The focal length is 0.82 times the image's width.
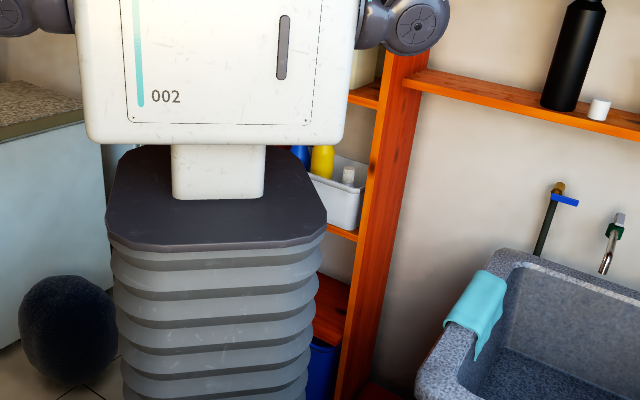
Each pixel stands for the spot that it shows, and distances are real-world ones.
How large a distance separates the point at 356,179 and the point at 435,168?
0.736 feet

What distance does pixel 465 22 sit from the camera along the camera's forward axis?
1272mm

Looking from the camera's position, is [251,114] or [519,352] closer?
[251,114]

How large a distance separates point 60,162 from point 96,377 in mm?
772

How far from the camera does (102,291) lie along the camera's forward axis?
6.011 feet

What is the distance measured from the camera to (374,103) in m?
1.22

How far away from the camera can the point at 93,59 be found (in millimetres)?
632

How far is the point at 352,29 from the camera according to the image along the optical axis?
2.261 ft

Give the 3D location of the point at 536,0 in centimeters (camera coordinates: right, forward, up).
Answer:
(48.2, 117.7, 44.4)

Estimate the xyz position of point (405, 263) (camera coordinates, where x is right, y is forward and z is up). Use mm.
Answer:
(259, 1600, -192)

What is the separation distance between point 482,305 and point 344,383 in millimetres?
703

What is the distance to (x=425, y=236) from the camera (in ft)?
5.03

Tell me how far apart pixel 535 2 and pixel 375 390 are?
1255mm

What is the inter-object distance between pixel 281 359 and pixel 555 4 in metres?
0.95

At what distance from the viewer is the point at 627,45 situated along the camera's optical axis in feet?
3.66

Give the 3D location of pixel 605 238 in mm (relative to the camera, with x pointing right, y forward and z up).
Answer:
(687, 1272, -93)

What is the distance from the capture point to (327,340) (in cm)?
151.0

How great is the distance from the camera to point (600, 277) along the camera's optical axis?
4.297 ft

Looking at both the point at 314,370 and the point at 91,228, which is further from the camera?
the point at 91,228

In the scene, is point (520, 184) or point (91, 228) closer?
point (520, 184)

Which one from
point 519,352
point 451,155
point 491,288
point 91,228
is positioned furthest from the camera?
point 91,228

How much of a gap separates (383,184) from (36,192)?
1.26m

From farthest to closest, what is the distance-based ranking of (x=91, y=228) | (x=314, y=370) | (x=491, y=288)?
(x=91, y=228)
(x=314, y=370)
(x=491, y=288)
